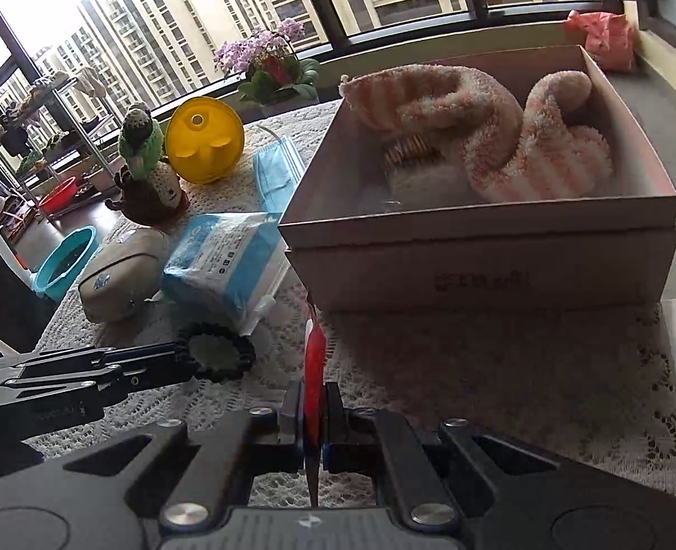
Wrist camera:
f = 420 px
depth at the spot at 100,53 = 7 feet.
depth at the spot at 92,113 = 7 feet.
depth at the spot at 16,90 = 7 feet.
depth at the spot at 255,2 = 6 feet.
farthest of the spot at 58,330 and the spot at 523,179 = The spot at 58,330.
